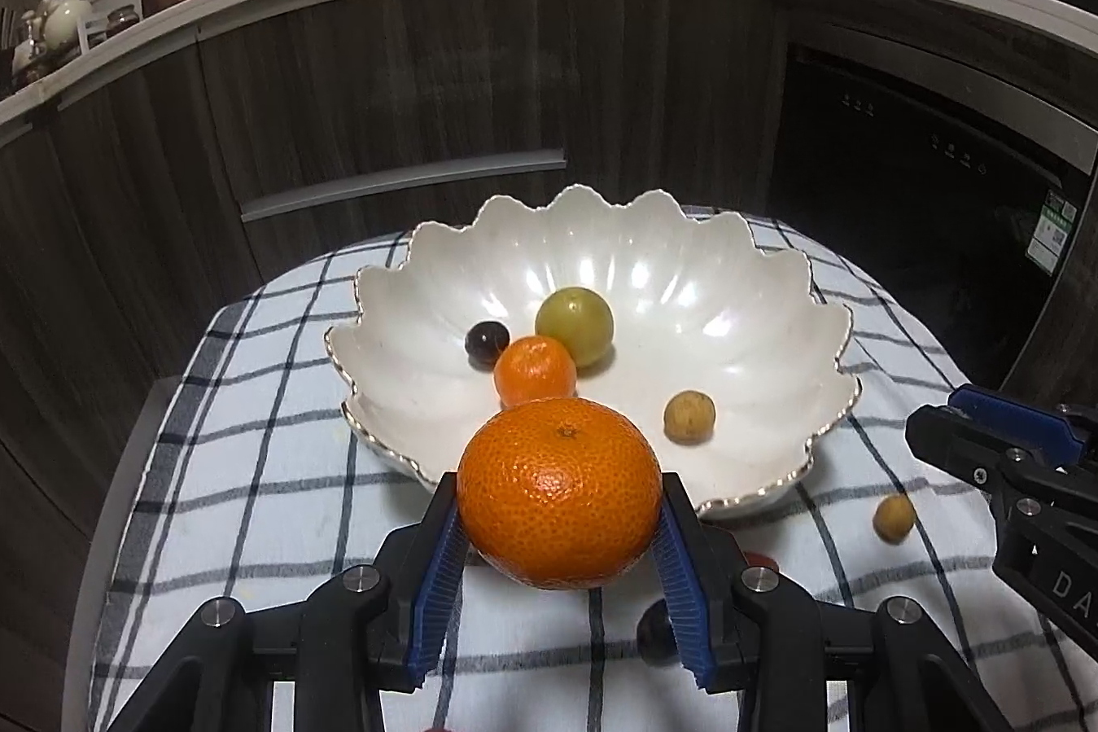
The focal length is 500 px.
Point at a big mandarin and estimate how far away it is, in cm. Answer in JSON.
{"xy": [557, 485], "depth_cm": 9.1}
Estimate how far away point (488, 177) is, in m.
0.797
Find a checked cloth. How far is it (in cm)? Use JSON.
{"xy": [260, 496], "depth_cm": 23.5}
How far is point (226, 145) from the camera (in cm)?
63.7
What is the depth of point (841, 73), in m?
0.583
